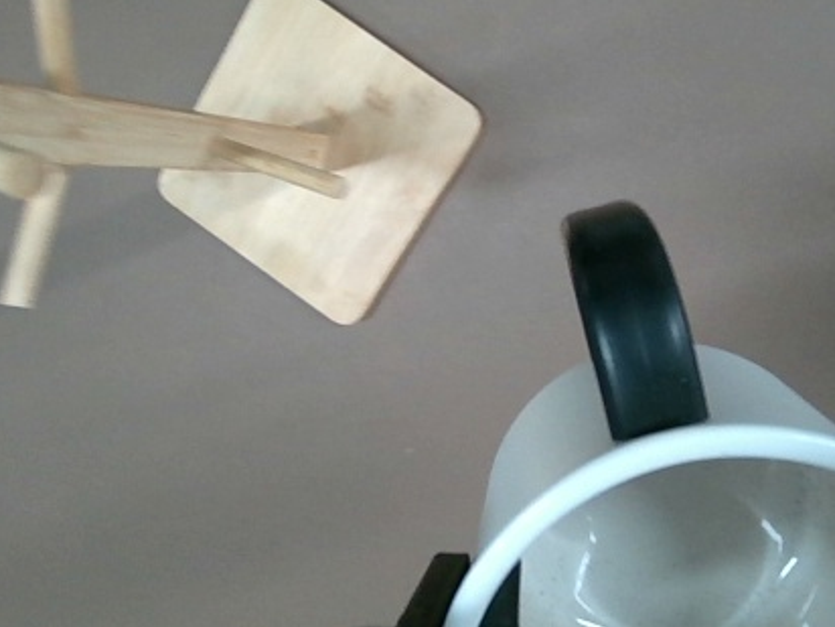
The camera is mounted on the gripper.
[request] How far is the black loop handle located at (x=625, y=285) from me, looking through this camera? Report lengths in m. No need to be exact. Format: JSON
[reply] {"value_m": 0.11}
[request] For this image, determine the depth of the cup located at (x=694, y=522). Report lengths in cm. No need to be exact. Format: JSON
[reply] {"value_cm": 19}
